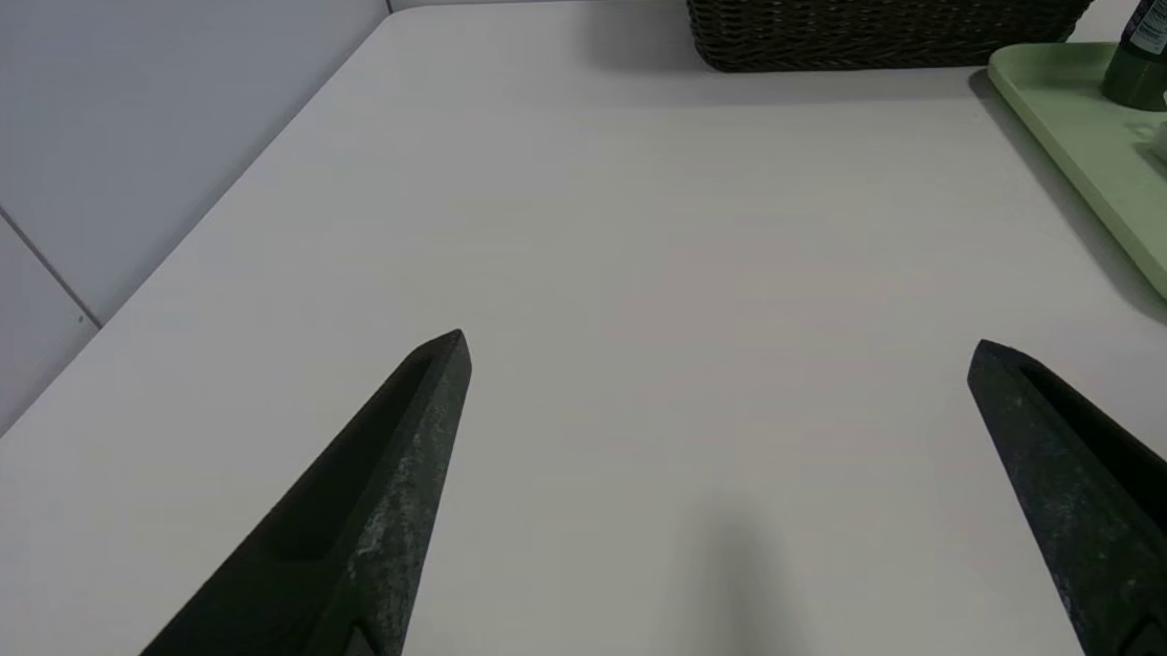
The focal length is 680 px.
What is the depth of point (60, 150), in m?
0.268
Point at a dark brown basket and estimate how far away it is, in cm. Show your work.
Position in the image: (762, 34)
Opposite edges: (693, 33), (1070, 33)
Size in the image = 1070 − 693 = 377 px
Real size ≈ 23.2 cm
Depth = focal length × real size ÷ size in the image = 680 × 23.2 ÷ 377 = 41.8 cm
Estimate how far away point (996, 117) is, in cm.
38.0
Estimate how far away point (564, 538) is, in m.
0.206
